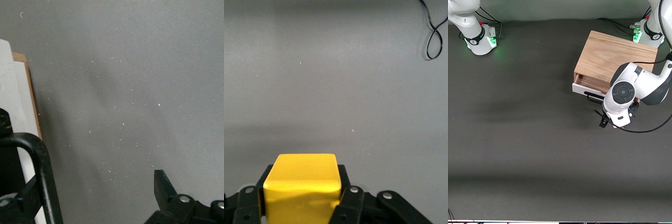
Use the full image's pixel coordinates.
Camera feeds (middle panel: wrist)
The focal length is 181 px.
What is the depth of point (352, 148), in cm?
52.1
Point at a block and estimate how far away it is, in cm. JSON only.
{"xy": [303, 186], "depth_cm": 11.4}
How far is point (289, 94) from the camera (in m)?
0.490
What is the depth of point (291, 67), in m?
0.475
